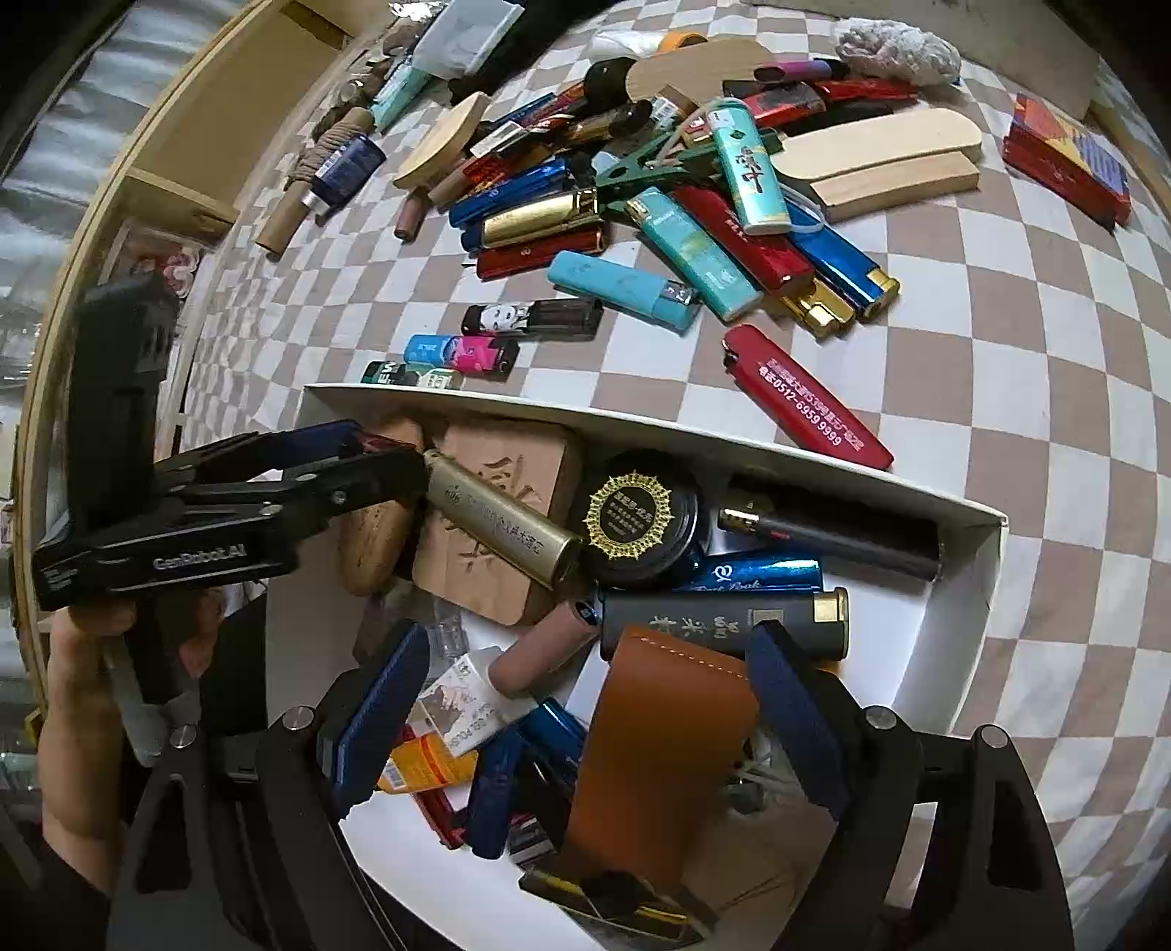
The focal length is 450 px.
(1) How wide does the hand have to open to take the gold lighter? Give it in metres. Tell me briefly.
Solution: I'd say 0.020 m.
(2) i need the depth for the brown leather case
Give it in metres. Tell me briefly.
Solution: It's about 0.116 m away.
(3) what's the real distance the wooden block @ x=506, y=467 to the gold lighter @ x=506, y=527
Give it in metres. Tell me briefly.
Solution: I'd say 0.026 m.
